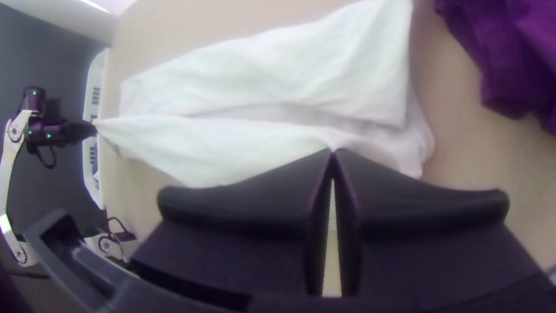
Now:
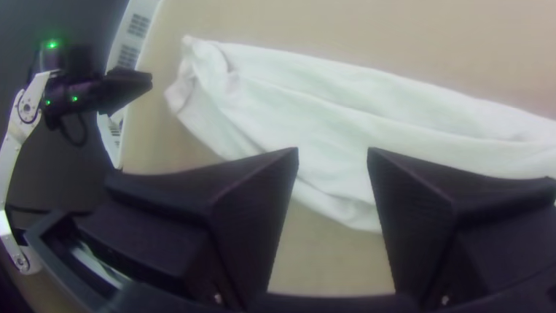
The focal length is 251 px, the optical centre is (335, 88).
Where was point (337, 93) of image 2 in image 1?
[180, 75]
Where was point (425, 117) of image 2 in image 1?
[216, 64]
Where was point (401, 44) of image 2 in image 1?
[211, 29]
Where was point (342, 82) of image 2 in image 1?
[181, 67]
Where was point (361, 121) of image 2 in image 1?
[192, 86]
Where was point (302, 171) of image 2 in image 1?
[177, 136]
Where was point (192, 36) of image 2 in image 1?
[123, 82]
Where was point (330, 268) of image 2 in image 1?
hidden
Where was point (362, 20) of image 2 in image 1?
[194, 26]
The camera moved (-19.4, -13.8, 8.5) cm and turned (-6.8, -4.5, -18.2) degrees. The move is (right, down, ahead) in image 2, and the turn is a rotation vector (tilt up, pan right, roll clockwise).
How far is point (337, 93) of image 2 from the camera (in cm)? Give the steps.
In image 1: (180, 75)
Lens distortion: too large to triangulate
Depth by eye ≈ 26.6 cm
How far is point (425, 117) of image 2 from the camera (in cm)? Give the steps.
In image 1: (216, 64)
Lens distortion: too large to triangulate
Depth by eye ≈ 22.2 cm
